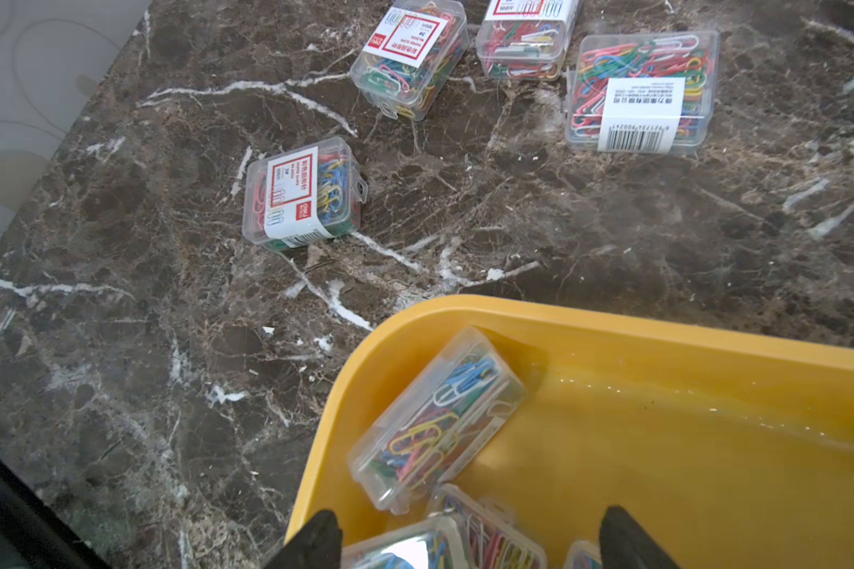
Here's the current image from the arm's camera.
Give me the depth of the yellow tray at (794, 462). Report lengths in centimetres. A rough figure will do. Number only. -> 15
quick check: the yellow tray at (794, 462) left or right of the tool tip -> right
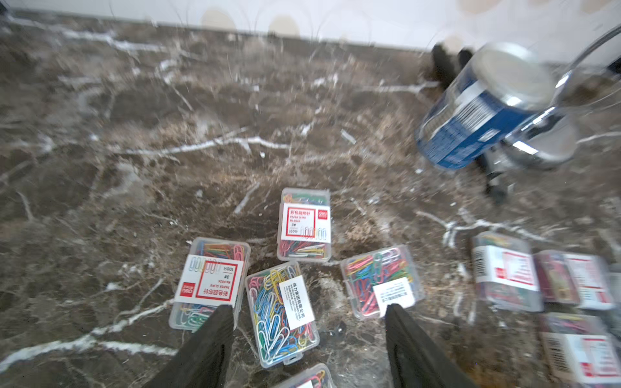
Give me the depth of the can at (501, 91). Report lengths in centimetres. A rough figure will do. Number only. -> 20
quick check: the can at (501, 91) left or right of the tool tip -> right
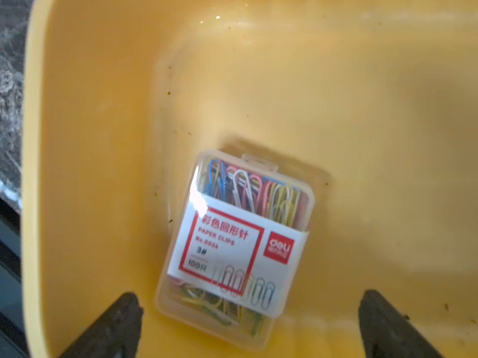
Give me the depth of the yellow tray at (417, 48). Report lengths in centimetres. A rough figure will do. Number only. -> 13
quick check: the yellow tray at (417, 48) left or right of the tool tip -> right
